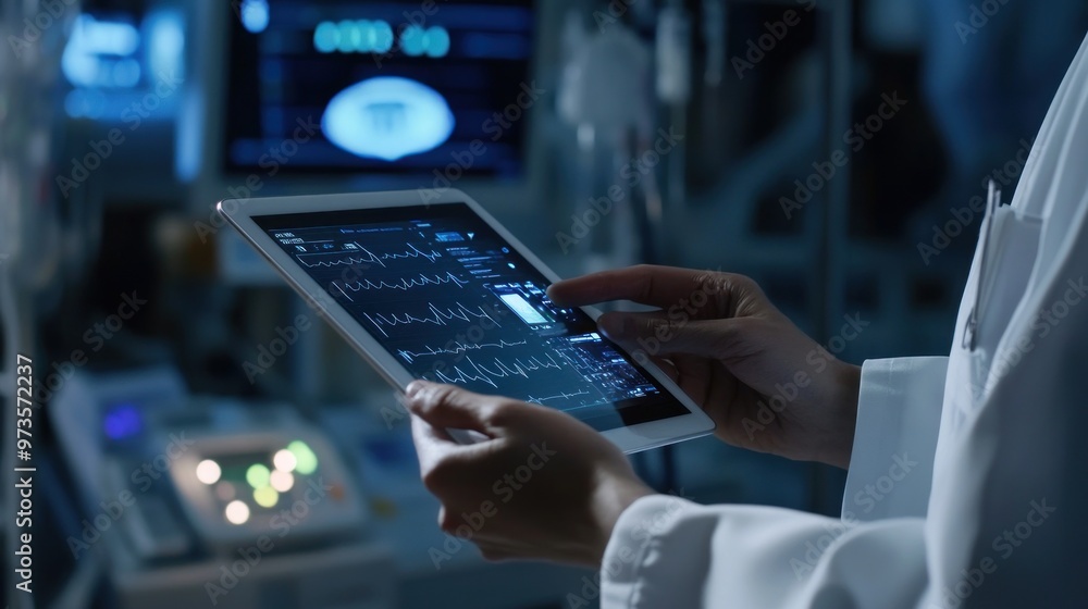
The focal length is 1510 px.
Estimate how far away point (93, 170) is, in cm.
113.2
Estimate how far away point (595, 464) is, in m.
0.67
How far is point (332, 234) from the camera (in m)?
0.77
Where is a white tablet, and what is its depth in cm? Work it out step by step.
Position in the image: (461, 307)
Opposite edges: (222, 202), (705, 433)
Size in pixels = √((705 - 222)² + (433 - 202)²) = 535 px
Actual size ≈ 27.0 cm
Depth = focal length × actual size / size in pixels = 1510 × 27.0 / 535 = 76.2 cm
